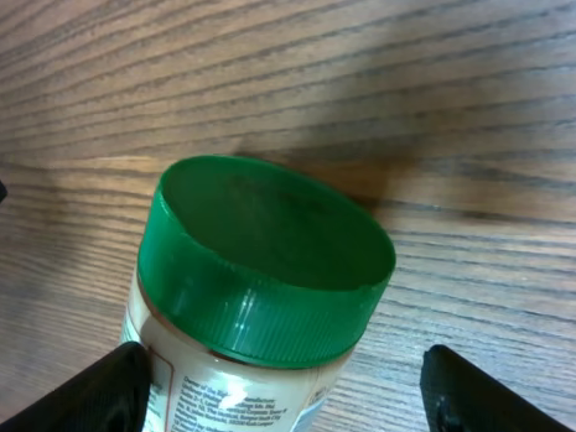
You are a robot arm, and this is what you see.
How far does the spot at pixel (62,77) lie from the point of view of this shot? 17.0 cm.
Checking: how far is the spot at pixel (205,290) from my camera right now? 8.1 cm.
Work out how far the spot at pixel (234,21) is from the camera's viewpoint. 13.4 cm.
